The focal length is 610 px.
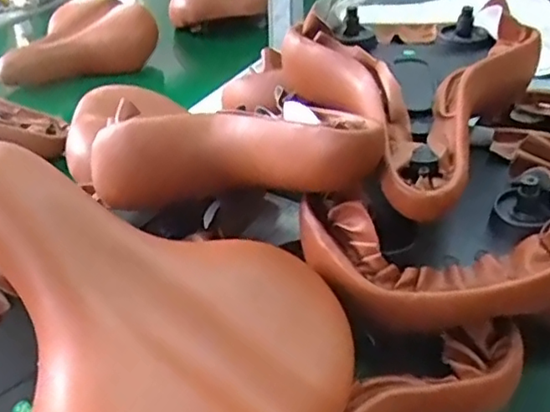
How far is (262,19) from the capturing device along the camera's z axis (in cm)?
99.4

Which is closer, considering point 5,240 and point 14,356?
point 5,240

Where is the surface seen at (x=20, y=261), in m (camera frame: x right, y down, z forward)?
(-0.138, 0.030, 0.325)

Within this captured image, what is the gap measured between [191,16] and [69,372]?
838mm

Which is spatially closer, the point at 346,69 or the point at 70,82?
the point at 346,69

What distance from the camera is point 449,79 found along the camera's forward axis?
16.80 inches

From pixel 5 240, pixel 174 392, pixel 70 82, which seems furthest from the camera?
pixel 70 82

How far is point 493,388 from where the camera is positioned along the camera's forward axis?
1.244 feet

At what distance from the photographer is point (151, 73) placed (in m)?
0.986

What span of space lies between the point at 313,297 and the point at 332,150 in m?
0.089

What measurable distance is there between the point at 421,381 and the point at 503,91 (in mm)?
236

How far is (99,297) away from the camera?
0.317 metres

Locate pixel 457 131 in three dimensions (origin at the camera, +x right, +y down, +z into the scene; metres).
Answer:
(0.113, -0.046, 0.385)

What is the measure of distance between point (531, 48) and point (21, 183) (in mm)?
363

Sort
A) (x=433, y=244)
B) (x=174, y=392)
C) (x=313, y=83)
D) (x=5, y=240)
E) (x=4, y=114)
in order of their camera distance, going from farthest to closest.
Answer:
(x=4, y=114) > (x=313, y=83) > (x=433, y=244) > (x=5, y=240) > (x=174, y=392)

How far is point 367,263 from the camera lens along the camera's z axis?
0.378m

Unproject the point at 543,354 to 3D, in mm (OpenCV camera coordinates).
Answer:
(196, 109, 457)

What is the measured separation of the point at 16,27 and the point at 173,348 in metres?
1.118

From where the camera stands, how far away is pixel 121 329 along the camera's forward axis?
0.310m

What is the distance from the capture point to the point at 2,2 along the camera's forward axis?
118.6 cm

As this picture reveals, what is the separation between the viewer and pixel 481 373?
0.379 meters

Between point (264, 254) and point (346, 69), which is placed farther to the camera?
point (346, 69)

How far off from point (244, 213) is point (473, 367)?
0.285 meters
